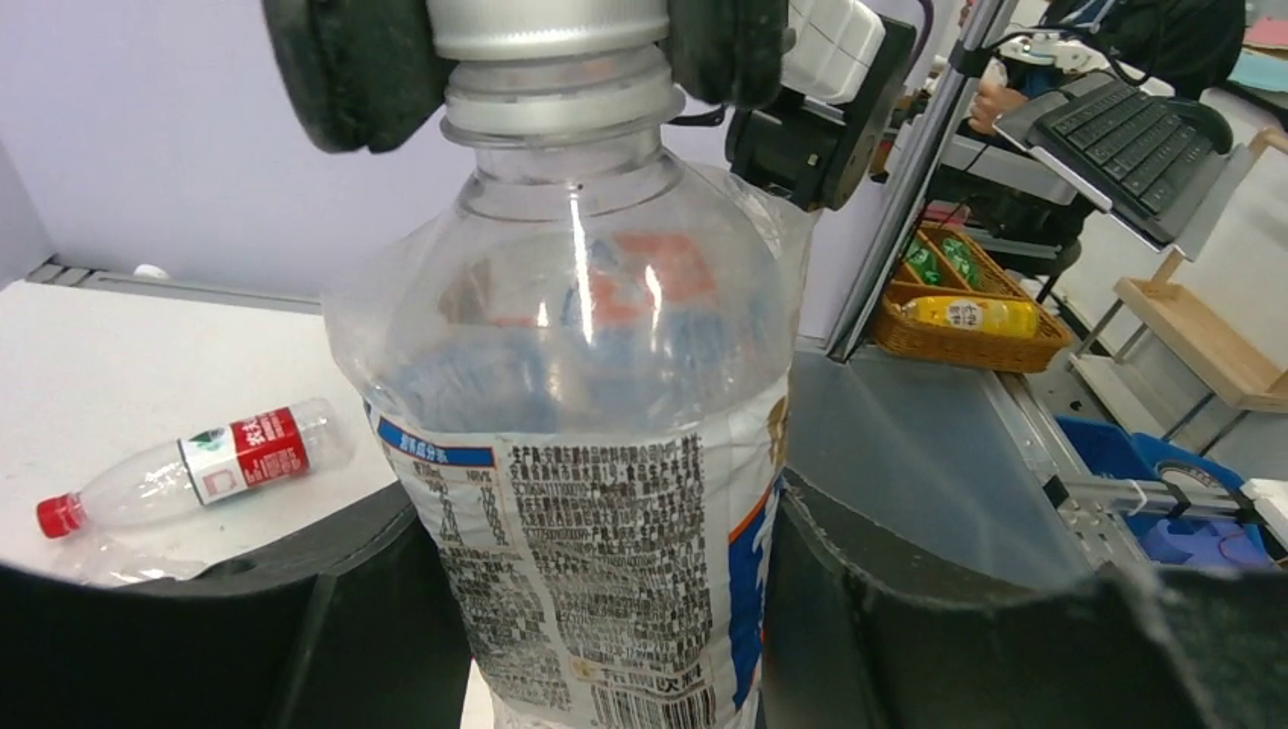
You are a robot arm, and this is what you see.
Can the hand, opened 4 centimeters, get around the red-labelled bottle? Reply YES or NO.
NO

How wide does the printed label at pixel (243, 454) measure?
5.9 centimeters

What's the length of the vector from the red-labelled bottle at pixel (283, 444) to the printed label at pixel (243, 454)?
3.2 centimeters

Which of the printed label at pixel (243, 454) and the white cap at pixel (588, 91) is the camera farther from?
The printed label

